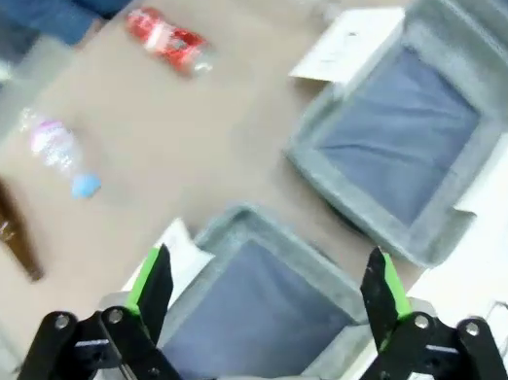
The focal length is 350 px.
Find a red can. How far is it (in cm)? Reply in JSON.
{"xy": [168, 39], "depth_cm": 44.8}
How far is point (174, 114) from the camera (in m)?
0.473
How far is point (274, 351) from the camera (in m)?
0.408
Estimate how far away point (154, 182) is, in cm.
46.1
